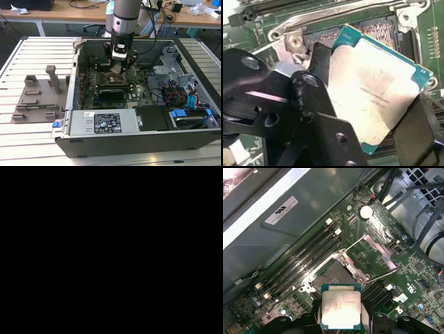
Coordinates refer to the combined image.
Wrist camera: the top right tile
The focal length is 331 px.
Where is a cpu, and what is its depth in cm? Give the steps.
Position in the image: (374, 99)
Edges: (331, 49), (403, 116)
Span in the image = sqrt((403 - 331)^2 + (116 - 49)^2) = 98 px
True span: about 4.5 cm
Distance from the camera = focal length * true span / span in the image = 331 * 4.5 / 98 = 15.2 cm
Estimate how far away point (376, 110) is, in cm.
14.9
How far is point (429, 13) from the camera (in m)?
0.208
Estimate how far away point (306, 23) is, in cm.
20.5
